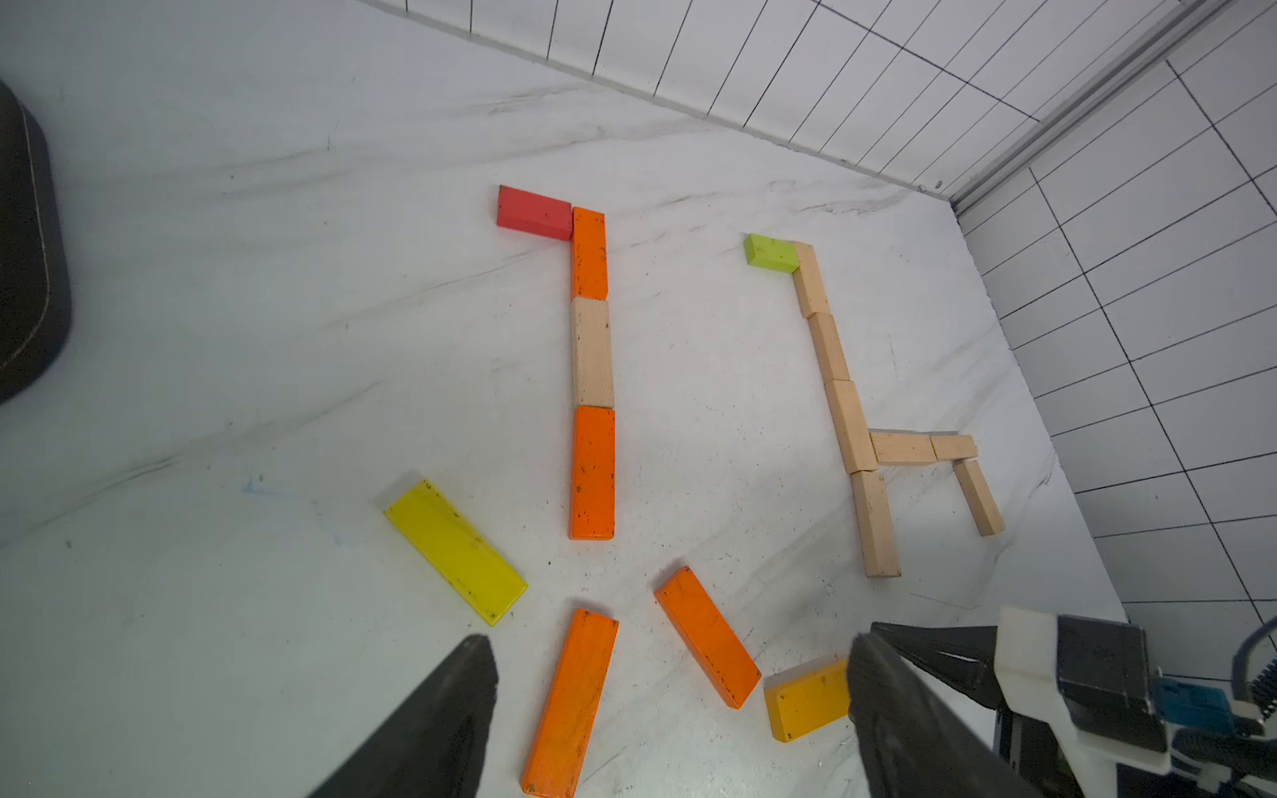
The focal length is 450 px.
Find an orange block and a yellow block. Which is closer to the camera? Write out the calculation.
Orange block: at (592, 525), depth ≈ 30.3 cm
Yellow block: at (423, 517), depth ≈ 26.3 cm
Comparison: 26.3 < 30.3
Closer: yellow block
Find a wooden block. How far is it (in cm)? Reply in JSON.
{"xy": [702, 627], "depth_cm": 31.0}
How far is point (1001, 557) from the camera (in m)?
0.493
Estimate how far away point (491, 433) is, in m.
0.310
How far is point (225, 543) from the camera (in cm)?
23.4
